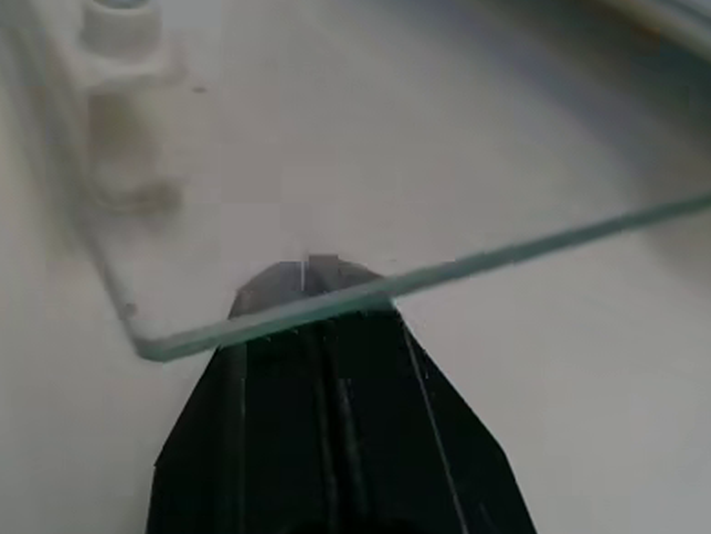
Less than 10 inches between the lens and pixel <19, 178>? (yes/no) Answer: yes
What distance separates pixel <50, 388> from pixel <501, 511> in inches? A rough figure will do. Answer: 3 inches
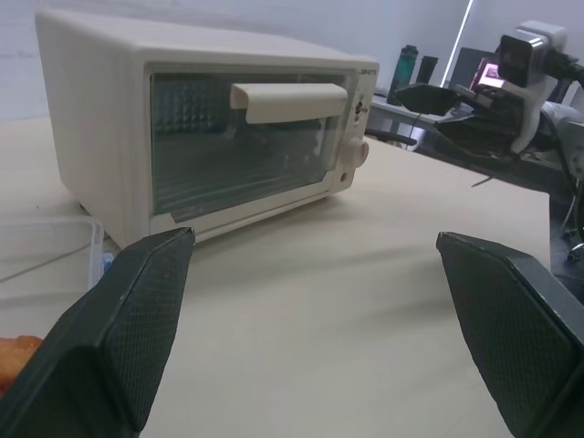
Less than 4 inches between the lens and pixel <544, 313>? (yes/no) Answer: yes
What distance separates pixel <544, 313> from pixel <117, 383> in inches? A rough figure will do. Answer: 3 inches
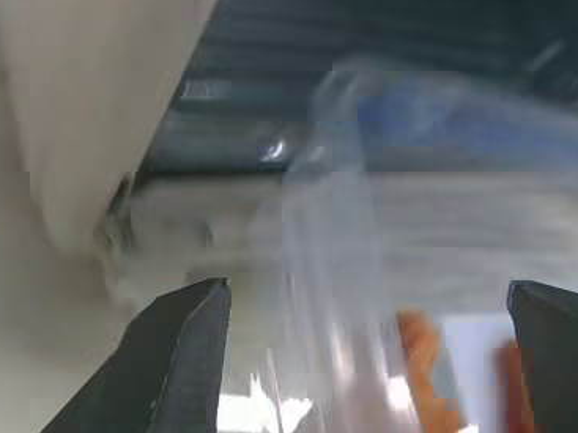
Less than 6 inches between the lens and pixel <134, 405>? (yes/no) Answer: yes
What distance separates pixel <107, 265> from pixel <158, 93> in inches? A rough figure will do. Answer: 3 inches
